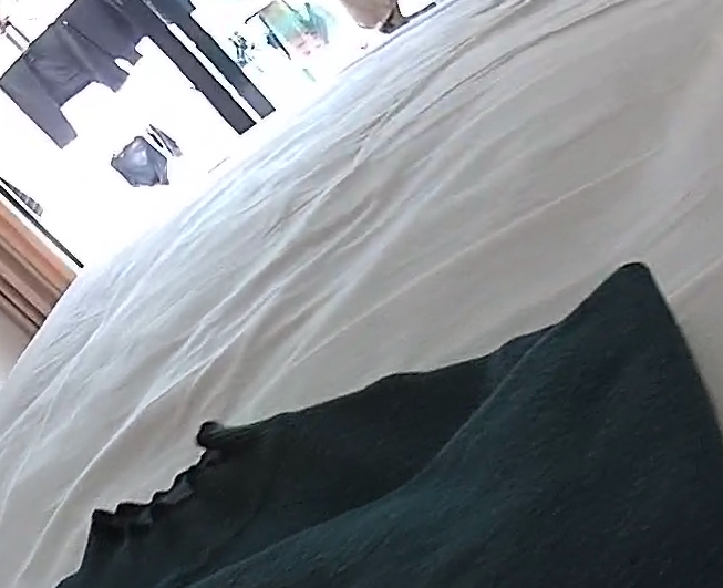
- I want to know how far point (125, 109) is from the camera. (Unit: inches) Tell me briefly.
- Somewhere near 142.3 inches.
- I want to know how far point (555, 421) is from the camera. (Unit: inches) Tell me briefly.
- Somewhere near 8.4 inches.
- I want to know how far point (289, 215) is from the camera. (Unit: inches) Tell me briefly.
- Somewhere near 26.8 inches.
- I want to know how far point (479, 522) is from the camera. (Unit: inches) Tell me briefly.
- Somewhere near 7.7 inches.
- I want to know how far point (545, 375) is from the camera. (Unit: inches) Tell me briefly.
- Somewhere near 9.1 inches.
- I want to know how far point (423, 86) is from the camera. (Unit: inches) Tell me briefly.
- Somewhere near 30.6 inches.
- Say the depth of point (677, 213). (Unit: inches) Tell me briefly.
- 11.8 inches or so.
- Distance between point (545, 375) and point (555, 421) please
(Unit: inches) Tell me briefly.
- They're about 0.9 inches apart.
